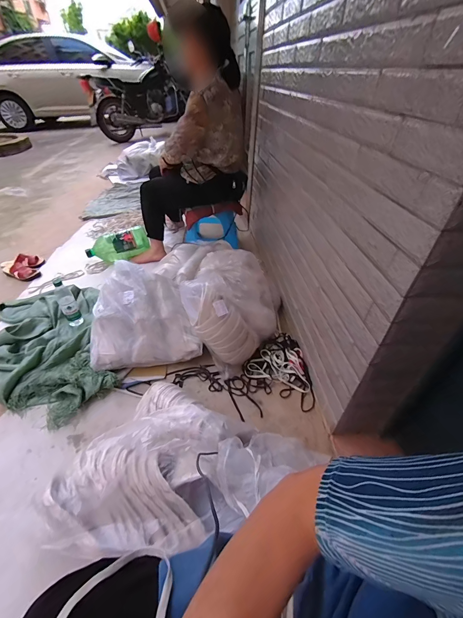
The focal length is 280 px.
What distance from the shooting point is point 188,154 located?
1.33 meters

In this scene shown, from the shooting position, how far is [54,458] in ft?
2.74

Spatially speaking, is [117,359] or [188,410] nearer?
[188,410]

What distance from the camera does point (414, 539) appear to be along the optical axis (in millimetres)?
170

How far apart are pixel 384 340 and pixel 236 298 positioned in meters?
0.54

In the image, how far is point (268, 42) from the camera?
4.388ft

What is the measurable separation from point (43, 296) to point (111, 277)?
45.5 cm

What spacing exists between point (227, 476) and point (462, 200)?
664 millimetres

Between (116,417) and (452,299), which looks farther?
(116,417)

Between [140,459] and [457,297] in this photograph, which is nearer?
[457,297]

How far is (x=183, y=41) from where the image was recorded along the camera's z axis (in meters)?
1.48

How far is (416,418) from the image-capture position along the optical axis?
881mm

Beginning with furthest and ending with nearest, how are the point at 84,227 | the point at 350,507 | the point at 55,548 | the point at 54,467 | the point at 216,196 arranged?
the point at 84,227 > the point at 216,196 > the point at 54,467 > the point at 55,548 > the point at 350,507

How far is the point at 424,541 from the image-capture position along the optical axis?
16.7 centimetres

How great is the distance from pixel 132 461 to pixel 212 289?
21.69 inches

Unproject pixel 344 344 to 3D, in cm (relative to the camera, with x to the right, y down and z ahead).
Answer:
(30.4, 9.6, 75.3)

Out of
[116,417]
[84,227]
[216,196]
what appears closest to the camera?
[116,417]

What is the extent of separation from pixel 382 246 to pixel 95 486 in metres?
0.82

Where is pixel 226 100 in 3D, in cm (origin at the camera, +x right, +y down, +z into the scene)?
(-2.1, -94.4, 127.1)

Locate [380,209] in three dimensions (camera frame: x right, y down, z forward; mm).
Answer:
(309, -206, 585)

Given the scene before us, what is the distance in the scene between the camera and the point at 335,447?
2.724ft

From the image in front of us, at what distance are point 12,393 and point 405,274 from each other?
3.987ft

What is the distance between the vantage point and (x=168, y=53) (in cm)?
161.6
